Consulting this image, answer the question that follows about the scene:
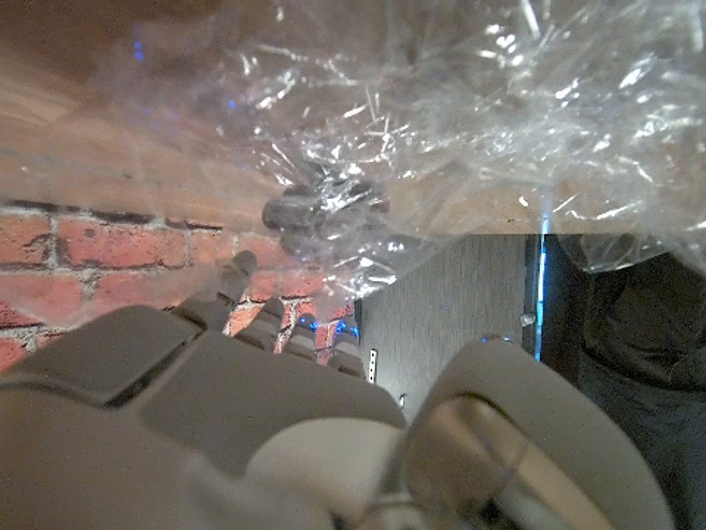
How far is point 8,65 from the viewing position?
0.092 metres

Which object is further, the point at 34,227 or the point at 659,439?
the point at 659,439

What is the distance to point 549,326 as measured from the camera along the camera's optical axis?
1506 mm

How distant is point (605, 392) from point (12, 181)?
1.193m

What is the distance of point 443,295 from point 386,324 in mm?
410

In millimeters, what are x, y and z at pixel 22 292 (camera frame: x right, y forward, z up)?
(-402, 366, -30)

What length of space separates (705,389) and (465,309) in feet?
3.335

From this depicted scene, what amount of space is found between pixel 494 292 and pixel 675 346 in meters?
0.880

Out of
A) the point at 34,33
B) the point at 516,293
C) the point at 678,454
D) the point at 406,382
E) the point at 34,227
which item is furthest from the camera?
the point at 406,382

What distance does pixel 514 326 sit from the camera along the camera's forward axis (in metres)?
1.630

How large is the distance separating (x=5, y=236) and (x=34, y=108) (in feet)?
1.204

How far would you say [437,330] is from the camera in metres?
1.866

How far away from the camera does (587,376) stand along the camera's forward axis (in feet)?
3.050

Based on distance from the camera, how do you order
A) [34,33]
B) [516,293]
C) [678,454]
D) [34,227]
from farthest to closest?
[516,293] → [678,454] → [34,227] → [34,33]

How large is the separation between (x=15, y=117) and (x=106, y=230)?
1.248 feet

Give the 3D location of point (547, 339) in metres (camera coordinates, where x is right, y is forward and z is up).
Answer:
(0.853, 1.511, -0.306)

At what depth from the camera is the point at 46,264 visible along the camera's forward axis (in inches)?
15.19

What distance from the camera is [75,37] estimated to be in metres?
0.082

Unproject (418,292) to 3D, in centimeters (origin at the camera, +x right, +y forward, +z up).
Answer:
(37.2, 193.8, -14.9)

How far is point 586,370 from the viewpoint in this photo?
0.934 meters

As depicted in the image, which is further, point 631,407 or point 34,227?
point 631,407

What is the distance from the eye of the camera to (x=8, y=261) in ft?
1.166

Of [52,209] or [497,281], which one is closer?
[52,209]
